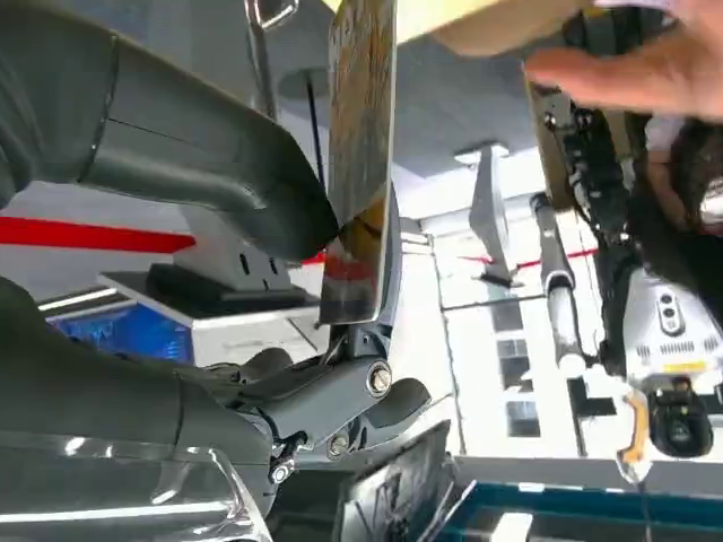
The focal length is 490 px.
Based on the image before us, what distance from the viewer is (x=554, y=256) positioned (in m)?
1.717

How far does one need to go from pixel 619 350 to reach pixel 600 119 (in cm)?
78.4

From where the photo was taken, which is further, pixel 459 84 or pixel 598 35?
pixel 459 84

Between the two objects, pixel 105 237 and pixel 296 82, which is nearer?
pixel 105 237

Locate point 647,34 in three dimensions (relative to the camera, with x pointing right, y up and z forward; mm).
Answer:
(968, 804, 1720)

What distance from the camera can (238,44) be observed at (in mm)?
1197

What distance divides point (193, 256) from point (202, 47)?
1.573ft

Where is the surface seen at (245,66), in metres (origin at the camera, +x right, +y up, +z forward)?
(-0.292, 0.515, 1.208)

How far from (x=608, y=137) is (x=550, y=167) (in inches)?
14.75

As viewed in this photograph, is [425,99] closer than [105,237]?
No

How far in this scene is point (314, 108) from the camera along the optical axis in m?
2.304

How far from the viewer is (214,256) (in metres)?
1.041

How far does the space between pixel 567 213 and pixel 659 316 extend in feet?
2.085

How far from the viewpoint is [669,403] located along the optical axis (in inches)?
63.31

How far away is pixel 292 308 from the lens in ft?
3.606

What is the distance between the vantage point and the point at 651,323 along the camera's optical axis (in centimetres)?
154.9

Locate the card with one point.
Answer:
(360, 158)

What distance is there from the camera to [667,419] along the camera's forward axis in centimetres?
163.2
